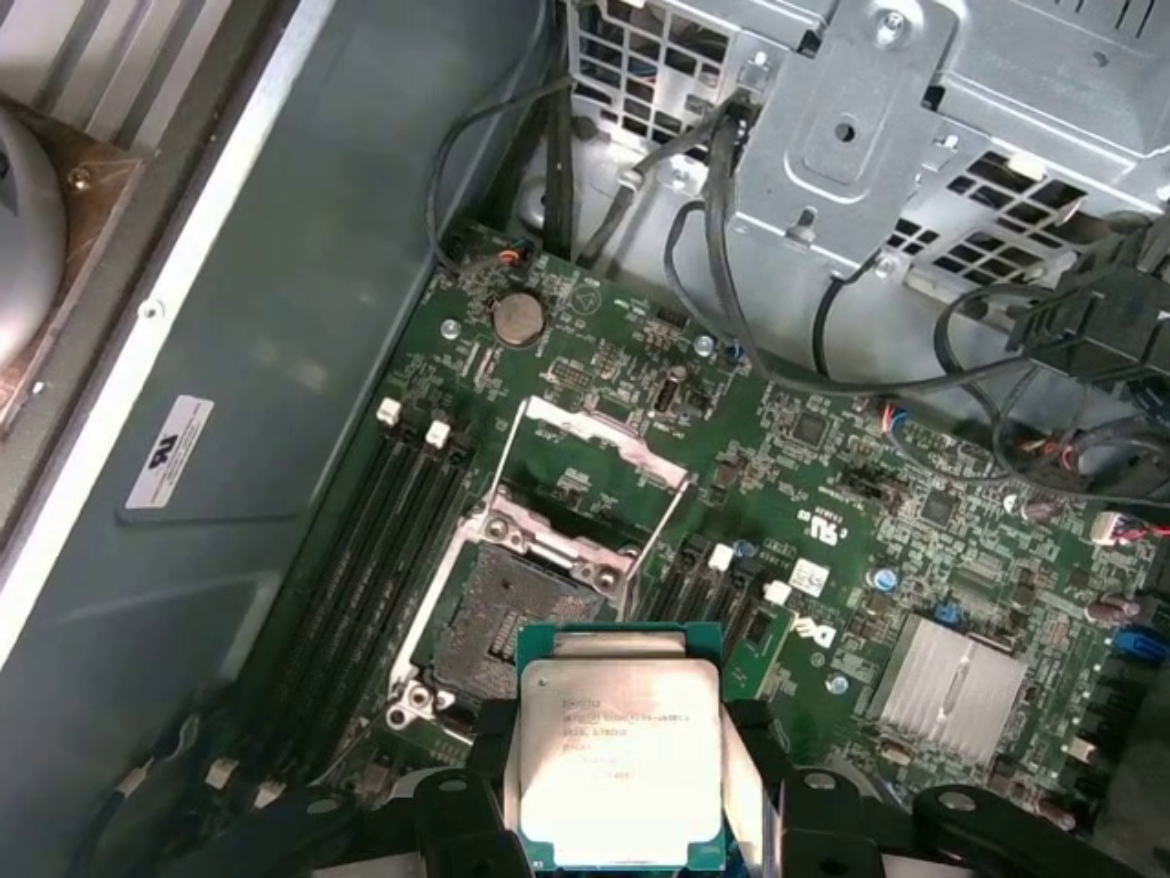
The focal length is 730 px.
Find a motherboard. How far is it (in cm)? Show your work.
Position in the image: (598, 465)
Edge pixels: (335, 479), (1066, 802)
Apparent size = sqrt((1066 - 335)**2 + (802 - 479)**2) = 799 px
Physical size ~ 30.7 cm
Depth = focal length * physical size / apparent size = 730 * 30.7 / 799 = 28.0 cm
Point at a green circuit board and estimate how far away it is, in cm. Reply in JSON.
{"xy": [801, 483], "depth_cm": 28.4}
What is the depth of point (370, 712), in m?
0.280
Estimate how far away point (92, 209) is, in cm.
30.9
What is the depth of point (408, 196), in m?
0.243
